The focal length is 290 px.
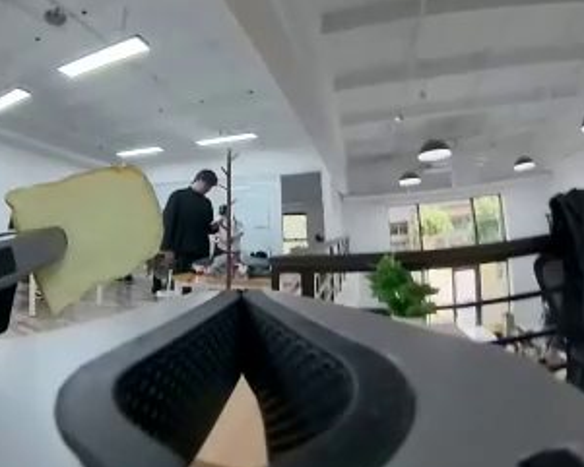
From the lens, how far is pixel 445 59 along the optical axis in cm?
430.5

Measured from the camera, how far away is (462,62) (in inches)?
170.12

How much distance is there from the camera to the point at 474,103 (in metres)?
5.68

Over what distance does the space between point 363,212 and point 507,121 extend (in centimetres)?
437.0

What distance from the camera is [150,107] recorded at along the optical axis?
5.25 metres

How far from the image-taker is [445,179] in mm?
7572

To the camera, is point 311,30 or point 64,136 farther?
point 64,136

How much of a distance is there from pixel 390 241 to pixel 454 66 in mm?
4583

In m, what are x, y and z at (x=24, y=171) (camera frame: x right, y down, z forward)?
(-5.795, -0.996, 4.746)

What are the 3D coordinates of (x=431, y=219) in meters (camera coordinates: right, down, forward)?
(3.616, -0.230, 7.568)

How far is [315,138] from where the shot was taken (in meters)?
3.48

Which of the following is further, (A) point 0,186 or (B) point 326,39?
(A) point 0,186

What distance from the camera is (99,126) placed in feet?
19.36

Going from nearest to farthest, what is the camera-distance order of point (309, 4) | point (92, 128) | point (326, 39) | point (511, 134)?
point (309, 4) < point (326, 39) < point (92, 128) < point (511, 134)

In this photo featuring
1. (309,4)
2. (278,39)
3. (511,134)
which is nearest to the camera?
(278,39)

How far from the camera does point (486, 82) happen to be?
192.79 inches

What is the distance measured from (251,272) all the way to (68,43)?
4.06 meters

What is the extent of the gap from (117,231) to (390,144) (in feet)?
26.68

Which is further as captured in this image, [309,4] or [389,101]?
[389,101]

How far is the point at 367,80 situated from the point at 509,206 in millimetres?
5475

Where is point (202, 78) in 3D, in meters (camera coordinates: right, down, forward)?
(-1.511, -2.640, 4.395)

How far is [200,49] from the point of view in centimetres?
355.1

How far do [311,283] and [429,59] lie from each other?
4753 mm
